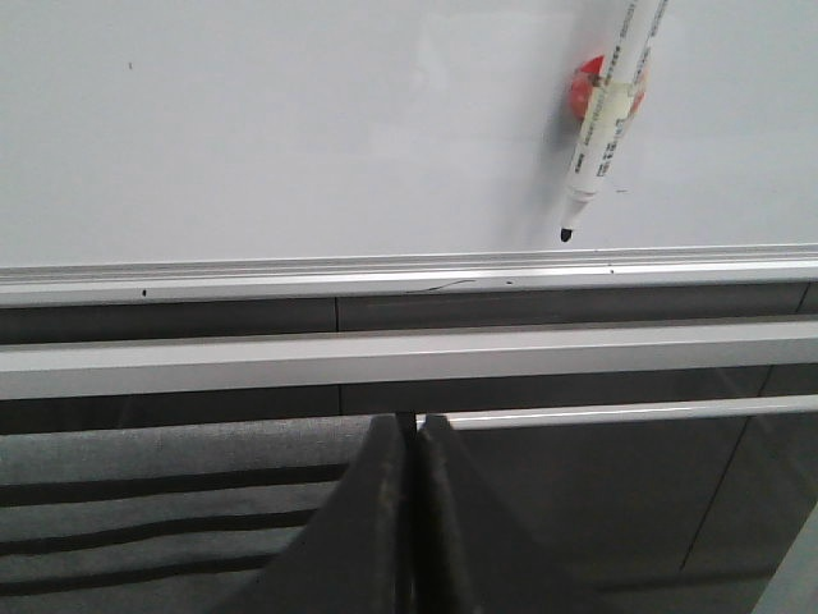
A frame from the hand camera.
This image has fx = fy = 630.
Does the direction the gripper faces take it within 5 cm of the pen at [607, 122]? nope
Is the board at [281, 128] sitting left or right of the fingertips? I'd say left.
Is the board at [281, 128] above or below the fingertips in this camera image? The board at [281, 128] appears above the fingertips in the camera image.
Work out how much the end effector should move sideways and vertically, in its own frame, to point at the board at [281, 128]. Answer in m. It's 0.048 m to the left and 0.041 m up in the gripper's frame.
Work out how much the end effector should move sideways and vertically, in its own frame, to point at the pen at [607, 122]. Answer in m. To center the pen at [607, 122] on the tool axis, the gripper moves 0.076 m to the right and 0.045 m up.
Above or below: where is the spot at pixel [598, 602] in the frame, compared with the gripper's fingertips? In the frame, the spot at pixel [598, 602] is below the gripper's fingertips.
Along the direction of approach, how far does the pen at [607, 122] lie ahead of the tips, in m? 0.141 m along the approach axis.
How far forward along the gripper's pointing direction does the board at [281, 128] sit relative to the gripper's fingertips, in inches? Roughly 6.2 in ahead of the tips.
